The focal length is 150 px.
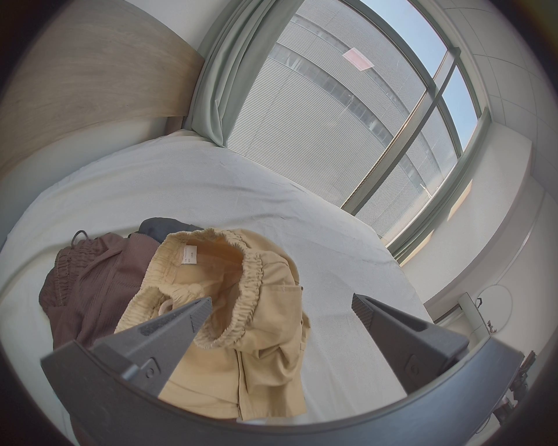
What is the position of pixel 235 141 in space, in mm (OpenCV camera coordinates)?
(-323, -611, 1019)

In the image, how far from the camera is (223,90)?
0.67 meters

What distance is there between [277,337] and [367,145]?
1536mm

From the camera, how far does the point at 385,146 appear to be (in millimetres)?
1160

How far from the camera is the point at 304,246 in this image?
51.5 centimetres

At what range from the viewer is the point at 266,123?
98.1 cm

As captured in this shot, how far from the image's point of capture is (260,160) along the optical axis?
44.76 inches

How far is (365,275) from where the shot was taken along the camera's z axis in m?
0.59

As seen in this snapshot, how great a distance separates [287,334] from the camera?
0.538ft

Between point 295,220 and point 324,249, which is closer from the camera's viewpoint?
point 324,249

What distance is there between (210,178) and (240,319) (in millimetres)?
514

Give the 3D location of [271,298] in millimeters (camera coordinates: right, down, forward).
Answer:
(-8, 82, 155)

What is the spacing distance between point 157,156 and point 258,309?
61.0 cm

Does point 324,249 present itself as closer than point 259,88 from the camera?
Yes

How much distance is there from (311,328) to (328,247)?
1.222ft

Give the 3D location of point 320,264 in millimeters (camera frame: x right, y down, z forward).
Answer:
(139, 136, 483)

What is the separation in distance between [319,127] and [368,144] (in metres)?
0.51

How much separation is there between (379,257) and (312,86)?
1313mm

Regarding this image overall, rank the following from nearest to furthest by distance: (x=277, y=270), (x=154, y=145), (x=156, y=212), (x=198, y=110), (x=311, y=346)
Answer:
(x=277, y=270) → (x=311, y=346) → (x=156, y=212) → (x=154, y=145) → (x=198, y=110)

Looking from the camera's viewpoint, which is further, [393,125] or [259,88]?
[393,125]

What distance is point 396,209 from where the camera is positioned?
1509 millimetres

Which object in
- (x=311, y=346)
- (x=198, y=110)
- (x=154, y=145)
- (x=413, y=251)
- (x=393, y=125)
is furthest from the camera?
(x=413, y=251)

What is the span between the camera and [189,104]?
2.316 feet
